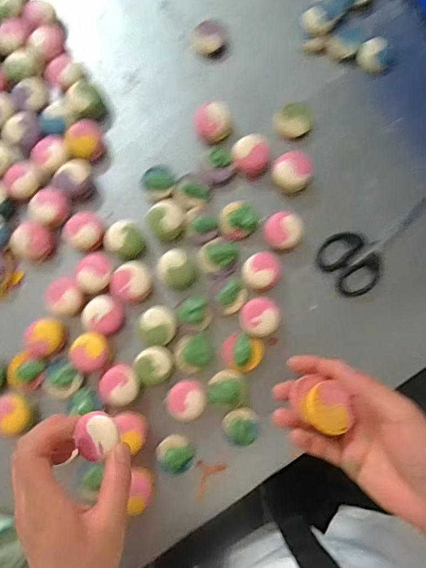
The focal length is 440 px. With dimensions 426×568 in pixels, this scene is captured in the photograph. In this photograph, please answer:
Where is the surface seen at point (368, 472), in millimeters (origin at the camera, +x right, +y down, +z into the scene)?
(118, 143, 333)

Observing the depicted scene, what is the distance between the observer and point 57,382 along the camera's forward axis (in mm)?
432

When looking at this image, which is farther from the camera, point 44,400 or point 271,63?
point 271,63

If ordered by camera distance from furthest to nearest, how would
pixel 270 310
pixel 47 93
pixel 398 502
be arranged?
1. pixel 47 93
2. pixel 270 310
3. pixel 398 502

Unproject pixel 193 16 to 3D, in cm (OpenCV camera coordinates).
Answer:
(-2.2, -30.1, 49.5)

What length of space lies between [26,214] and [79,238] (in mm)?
63

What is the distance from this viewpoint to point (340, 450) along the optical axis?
0.346 metres

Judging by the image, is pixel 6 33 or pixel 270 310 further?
pixel 6 33

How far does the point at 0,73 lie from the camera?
0.474 meters

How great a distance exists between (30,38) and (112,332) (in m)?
0.334

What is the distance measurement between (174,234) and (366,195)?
202 mm

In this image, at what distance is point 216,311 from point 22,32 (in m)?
0.376

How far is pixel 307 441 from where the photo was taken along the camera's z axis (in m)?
0.340

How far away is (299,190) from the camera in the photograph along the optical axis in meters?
0.461

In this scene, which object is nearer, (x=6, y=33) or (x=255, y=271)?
(x=255, y=271)

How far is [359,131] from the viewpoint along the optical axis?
460 millimetres

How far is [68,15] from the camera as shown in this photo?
50.2cm

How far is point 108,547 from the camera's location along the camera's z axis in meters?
0.299

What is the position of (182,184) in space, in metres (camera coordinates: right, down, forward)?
(-0.032, -0.105, 0.465)

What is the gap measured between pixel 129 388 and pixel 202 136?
0.273m

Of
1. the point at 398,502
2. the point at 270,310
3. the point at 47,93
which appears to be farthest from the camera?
the point at 47,93

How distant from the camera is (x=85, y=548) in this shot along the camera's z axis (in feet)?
0.963

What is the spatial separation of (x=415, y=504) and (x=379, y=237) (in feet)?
0.813
